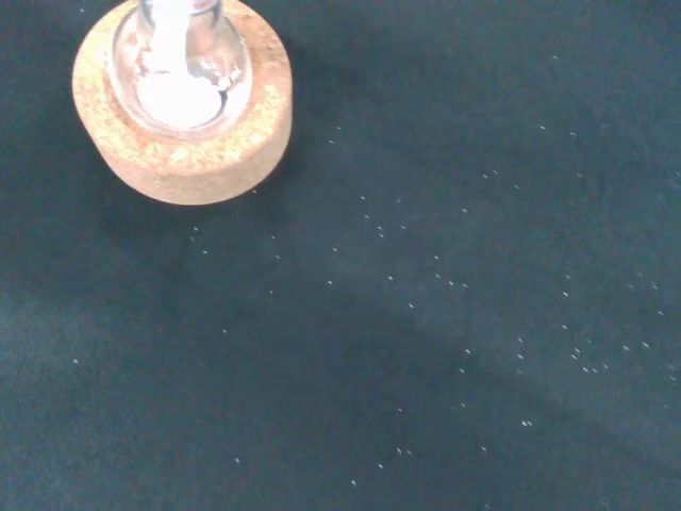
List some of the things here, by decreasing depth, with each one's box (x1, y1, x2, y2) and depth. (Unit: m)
- round cork stand: [72, 0, 293, 205]; 0.229 m
- clear glass flask: [109, 0, 252, 141]; 0.220 m

